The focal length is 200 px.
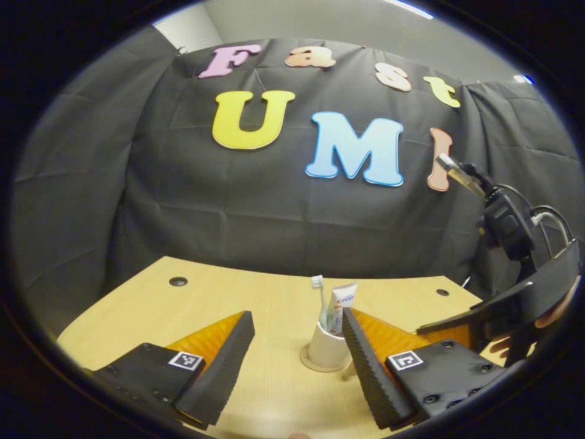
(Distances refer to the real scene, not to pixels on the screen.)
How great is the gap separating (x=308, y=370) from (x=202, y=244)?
727mm

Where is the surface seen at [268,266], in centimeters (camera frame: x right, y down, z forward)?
(-10.4, 22.9, 80.7)

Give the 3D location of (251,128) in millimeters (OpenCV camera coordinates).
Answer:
(-180, -454, 757)

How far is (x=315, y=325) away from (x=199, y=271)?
0.440 metres

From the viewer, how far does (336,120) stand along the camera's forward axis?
2.402ft

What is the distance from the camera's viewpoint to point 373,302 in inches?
19.35

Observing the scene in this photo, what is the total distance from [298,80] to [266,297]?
40.79 inches

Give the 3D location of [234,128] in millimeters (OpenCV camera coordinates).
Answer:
(-256, -453, 748)

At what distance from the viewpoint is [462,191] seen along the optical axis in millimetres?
723

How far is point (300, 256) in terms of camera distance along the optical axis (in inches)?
31.52

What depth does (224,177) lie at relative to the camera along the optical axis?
2.516 ft

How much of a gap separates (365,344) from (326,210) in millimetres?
713

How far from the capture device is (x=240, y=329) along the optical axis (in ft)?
0.355

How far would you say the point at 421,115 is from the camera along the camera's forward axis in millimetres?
701

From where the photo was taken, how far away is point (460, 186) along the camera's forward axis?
0.723m

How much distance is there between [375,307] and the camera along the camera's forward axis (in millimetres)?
462

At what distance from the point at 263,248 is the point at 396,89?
1131mm

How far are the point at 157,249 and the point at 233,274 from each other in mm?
513
